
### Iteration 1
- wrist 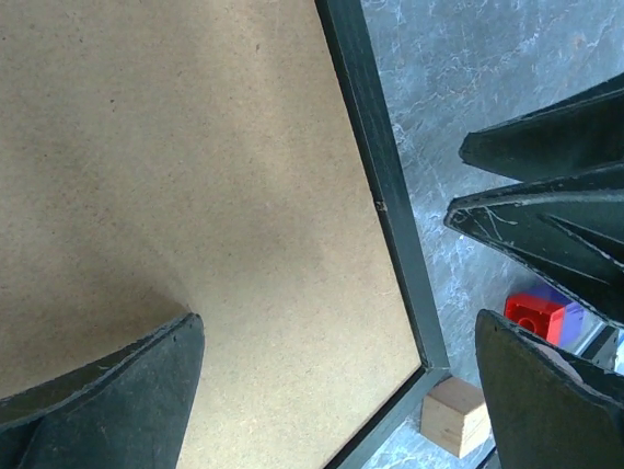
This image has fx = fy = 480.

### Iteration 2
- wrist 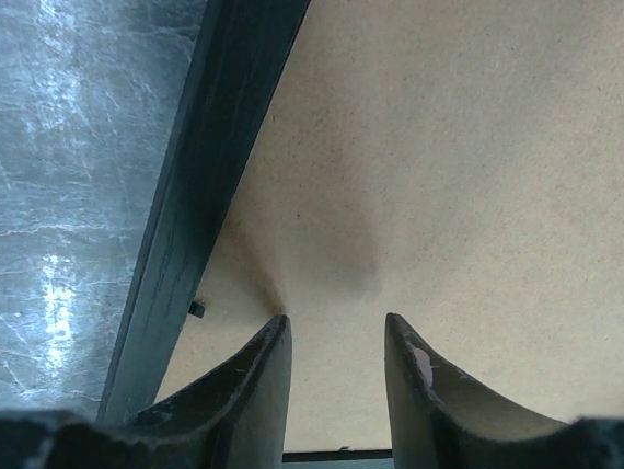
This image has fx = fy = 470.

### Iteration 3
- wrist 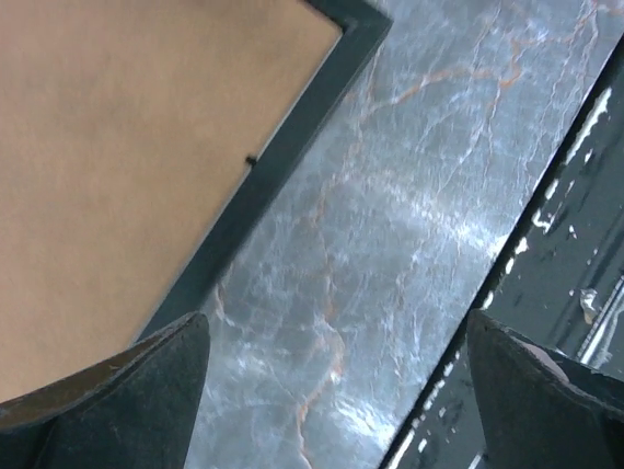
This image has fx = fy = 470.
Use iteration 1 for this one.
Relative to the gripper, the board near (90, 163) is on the left.
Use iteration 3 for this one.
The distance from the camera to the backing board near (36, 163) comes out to 21 centimetres.
